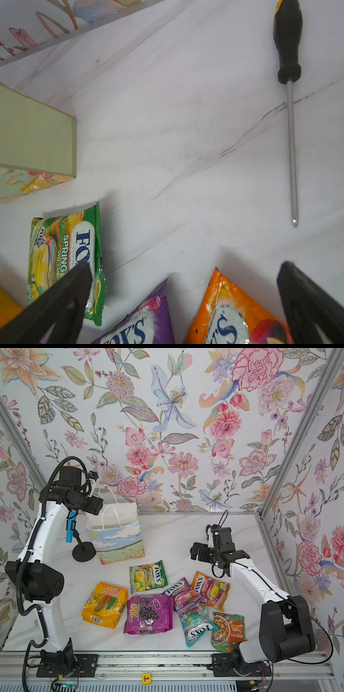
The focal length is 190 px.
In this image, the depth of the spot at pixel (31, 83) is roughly 0.453m.
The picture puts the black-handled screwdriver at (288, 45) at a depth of 0.202m.
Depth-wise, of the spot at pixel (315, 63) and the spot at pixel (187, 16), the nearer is the spot at pixel (315, 63).
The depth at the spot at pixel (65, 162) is 0.328m.
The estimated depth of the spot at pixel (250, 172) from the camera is 0.217m.
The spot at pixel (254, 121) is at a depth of 0.225m.
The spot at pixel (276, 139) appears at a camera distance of 0.211m.
